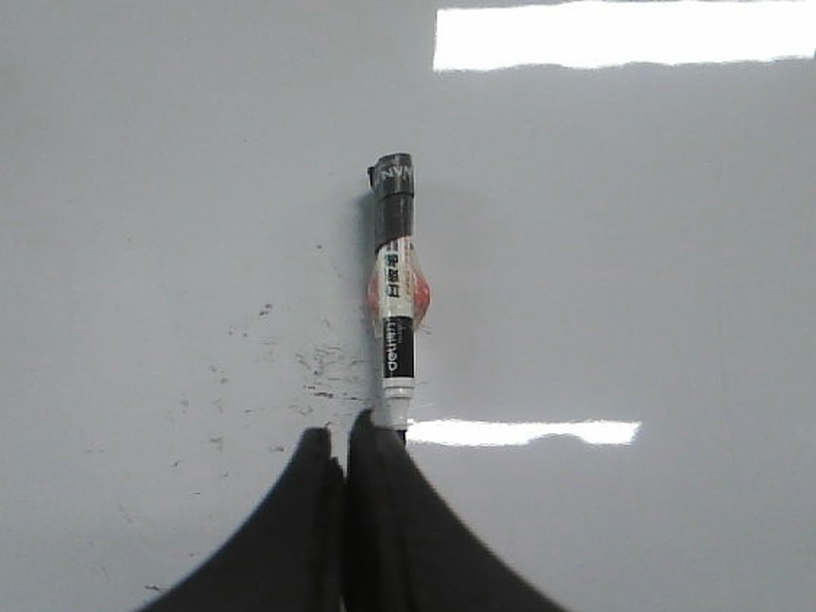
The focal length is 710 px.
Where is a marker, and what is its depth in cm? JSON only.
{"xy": [398, 290], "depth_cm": 32.5}
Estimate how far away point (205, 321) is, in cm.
34.8
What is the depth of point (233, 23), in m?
0.382
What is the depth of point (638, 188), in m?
0.362
